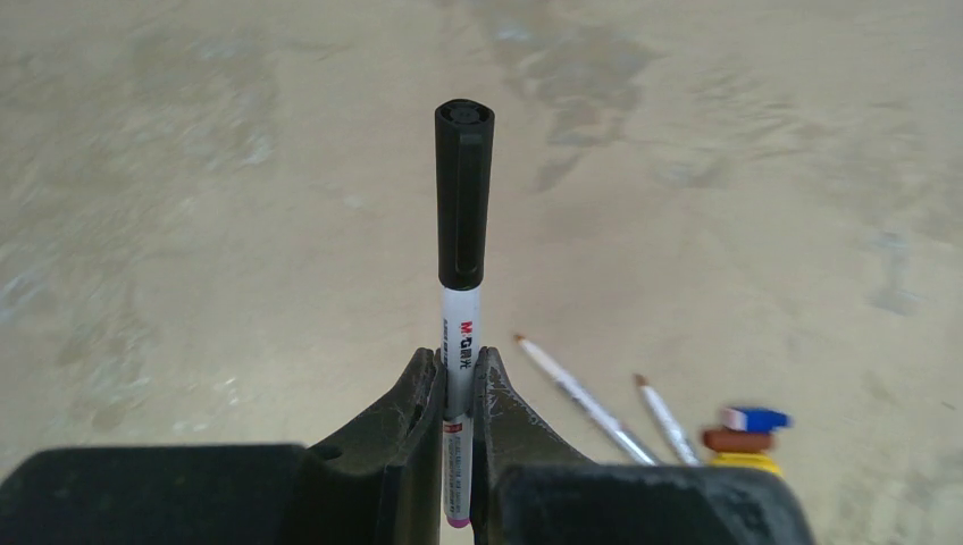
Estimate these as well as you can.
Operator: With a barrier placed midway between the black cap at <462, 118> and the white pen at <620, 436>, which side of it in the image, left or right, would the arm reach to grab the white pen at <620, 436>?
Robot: right
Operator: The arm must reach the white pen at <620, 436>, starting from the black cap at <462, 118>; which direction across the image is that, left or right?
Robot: right
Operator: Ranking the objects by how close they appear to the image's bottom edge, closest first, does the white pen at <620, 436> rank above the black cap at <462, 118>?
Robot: yes
